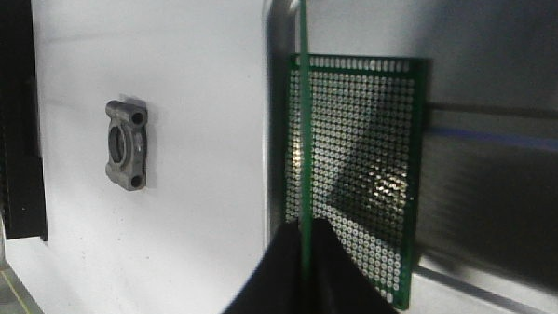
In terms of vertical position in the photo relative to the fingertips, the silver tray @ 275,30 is further up.
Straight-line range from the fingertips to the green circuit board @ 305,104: 39 mm.
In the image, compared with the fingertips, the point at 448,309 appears lower.
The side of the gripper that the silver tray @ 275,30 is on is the left.
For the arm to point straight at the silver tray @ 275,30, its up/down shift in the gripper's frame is 45 mm up.
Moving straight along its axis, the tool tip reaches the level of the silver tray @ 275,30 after 81 mm.
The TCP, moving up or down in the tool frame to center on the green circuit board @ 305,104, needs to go 35 mm up.
